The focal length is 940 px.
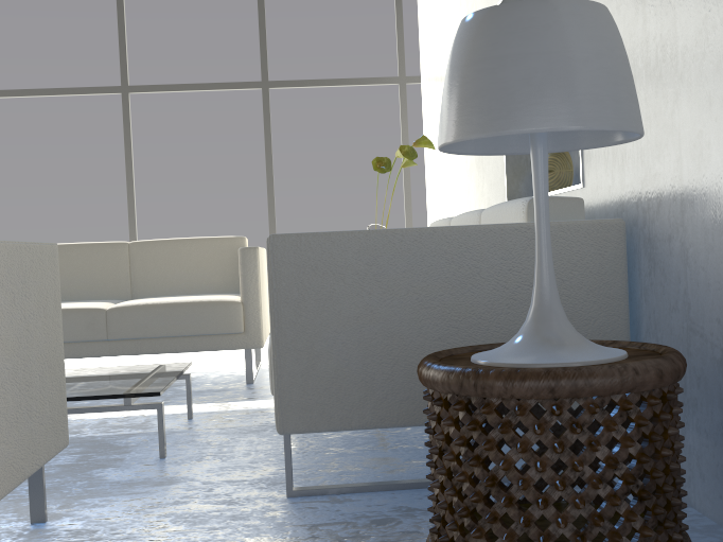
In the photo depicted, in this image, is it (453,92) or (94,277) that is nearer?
(453,92)

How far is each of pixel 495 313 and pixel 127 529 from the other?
0.90 meters

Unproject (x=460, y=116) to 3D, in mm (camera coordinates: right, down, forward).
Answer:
(160, -249, 1514)

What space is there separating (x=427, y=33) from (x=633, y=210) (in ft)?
11.0

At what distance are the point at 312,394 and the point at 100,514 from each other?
1.73 ft

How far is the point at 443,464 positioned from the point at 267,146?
5222 millimetres

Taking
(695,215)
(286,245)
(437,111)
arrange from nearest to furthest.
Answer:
(695,215) < (286,245) < (437,111)

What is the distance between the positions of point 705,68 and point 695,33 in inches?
3.2

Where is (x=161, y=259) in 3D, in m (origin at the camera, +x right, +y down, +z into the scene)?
(-0.97, -0.06, 4.60)

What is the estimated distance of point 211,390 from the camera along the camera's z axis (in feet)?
12.8

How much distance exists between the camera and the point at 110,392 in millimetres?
2592

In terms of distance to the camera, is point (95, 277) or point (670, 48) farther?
point (95, 277)

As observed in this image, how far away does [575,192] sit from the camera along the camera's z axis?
2568mm

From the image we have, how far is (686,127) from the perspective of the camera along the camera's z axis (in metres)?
1.81

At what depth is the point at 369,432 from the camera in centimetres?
283

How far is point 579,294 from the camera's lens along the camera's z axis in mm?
2089

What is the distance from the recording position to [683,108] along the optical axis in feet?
5.97

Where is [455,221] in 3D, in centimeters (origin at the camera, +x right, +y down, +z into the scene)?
(31, -17, 314)

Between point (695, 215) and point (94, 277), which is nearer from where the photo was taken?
point (695, 215)

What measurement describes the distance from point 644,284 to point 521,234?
295 millimetres

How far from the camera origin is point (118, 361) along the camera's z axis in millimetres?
5311

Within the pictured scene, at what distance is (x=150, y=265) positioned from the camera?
460 centimetres

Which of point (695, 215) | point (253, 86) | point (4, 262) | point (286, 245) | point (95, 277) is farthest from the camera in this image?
point (253, 86)
